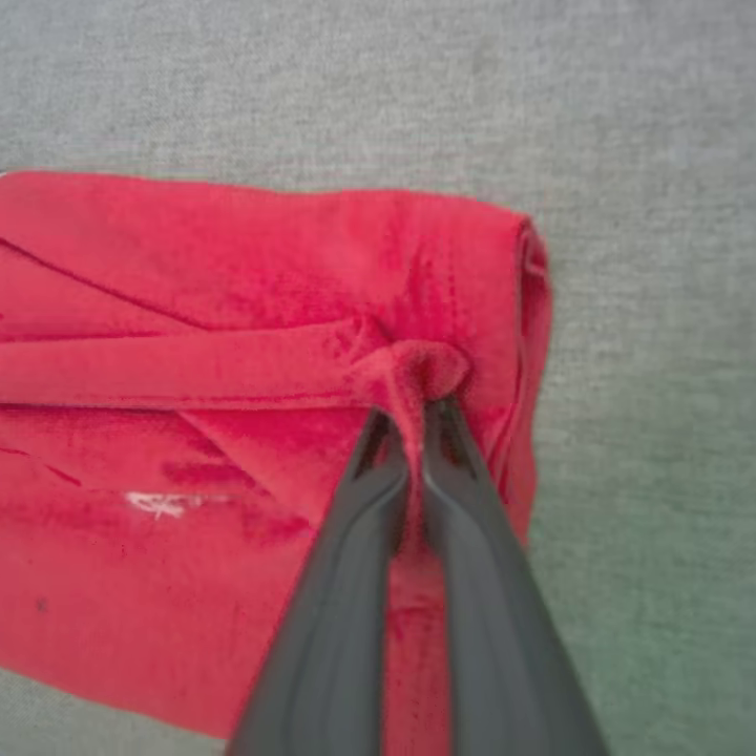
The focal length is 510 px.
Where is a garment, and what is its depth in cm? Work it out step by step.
Location: (70, 360)
Edges: (113, 705), (148, 181)
Apparent size = √((148 − 113)² + (705 − 181)²) = 525 px
True size ≈ 13.4 cm
Depth = focal length × true size / apparent size = 510 × 13.4 / 525 = 13.0 cm
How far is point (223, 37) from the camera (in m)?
0.13
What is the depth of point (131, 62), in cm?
14.1
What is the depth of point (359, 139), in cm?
11.9
